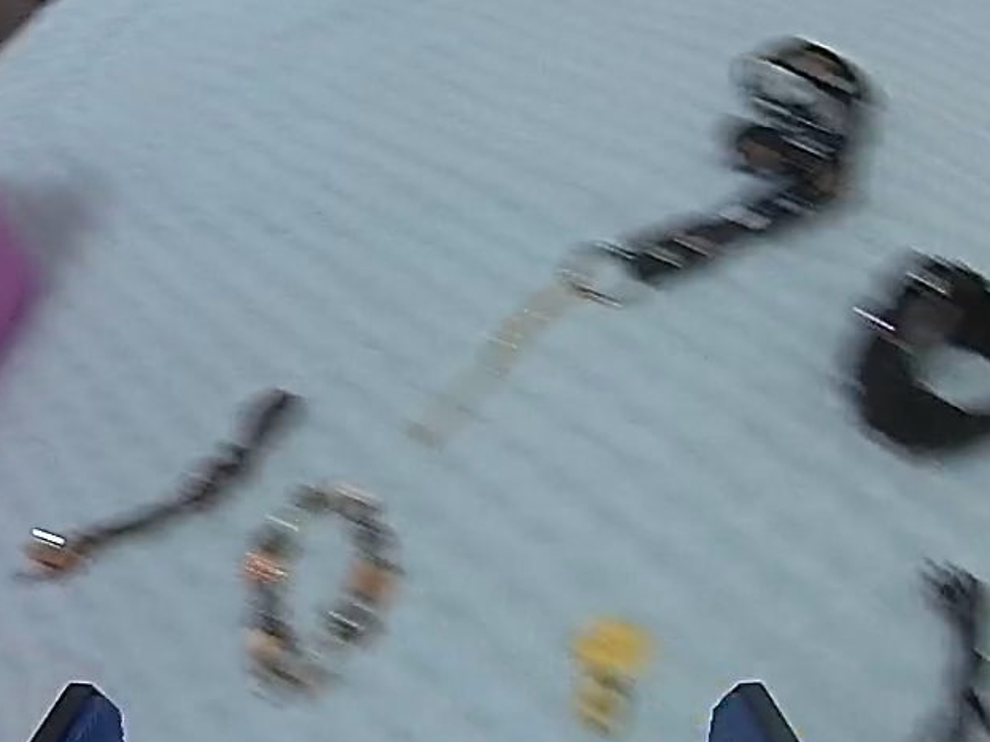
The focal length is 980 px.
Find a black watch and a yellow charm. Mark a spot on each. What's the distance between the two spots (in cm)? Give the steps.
Black watch: pixel (984, 385), depth ≈ 29.8 cm
Yellow charm: pixel (611, 663), depth ≈ 27.8 cm
Difference across the image ≈ 16.5 cm
Depth difference = 29.8 − 27.8 = 2.0 cm
Total distance = √(difference across the image² + depth difference²) = √(16.5² + 2.0²) = 16.6 cm
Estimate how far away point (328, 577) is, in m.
0.324
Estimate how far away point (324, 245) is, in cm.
42.8
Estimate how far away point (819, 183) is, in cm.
35.7
